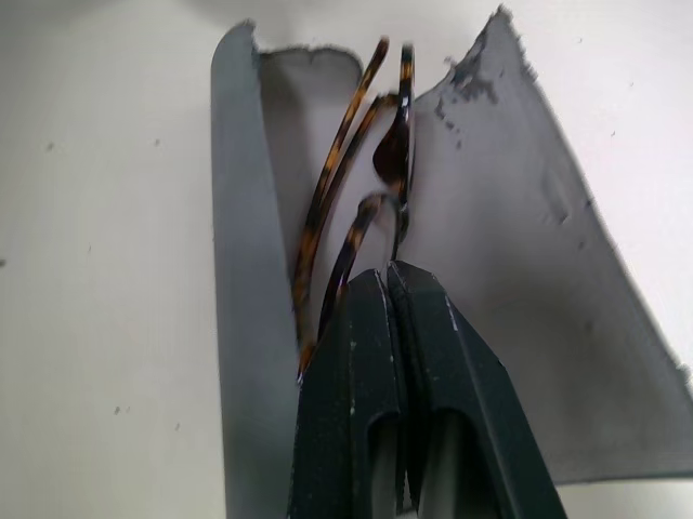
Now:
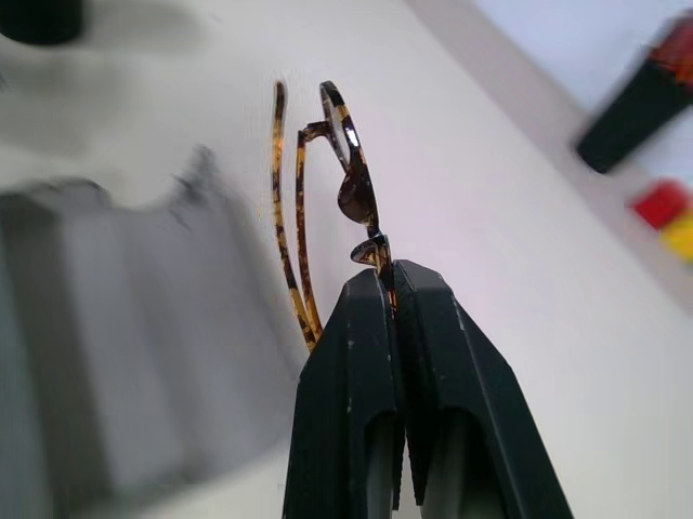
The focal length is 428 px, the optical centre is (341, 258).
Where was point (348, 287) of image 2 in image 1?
on the gripper
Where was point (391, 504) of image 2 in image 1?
on the gripper
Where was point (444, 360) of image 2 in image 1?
on the gripper
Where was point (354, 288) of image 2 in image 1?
on the gripper
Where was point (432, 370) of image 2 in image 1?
on the gripper
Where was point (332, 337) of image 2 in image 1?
on the gripper
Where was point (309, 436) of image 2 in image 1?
on the gripper
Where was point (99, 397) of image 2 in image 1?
hidden
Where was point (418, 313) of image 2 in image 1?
on the gripper
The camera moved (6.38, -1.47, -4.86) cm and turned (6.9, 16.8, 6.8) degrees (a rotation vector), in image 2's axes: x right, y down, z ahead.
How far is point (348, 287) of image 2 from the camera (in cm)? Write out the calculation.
Match in image 1: it moves with the camera, so can't triangulate
Estimated depth ≈ 8.3 cm
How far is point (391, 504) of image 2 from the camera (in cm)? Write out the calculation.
Match in image 1: it moves with the camera, so can't triangulate
Estimated depth ≈ 6.4 cm
